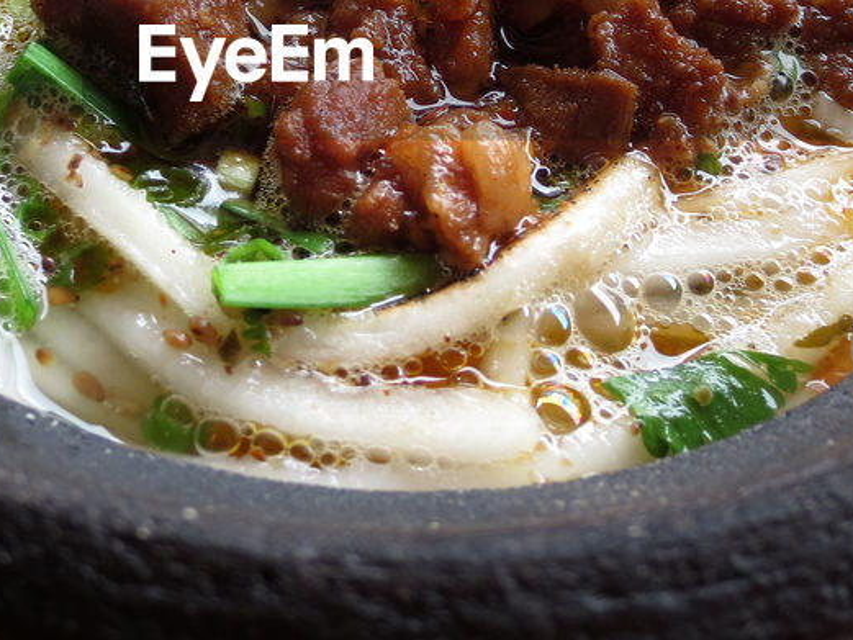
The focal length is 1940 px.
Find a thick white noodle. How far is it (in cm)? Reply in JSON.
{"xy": [320, 393], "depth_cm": 18.3}
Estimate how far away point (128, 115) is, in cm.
20.5
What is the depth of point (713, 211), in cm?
20.0
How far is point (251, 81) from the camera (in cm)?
20.4
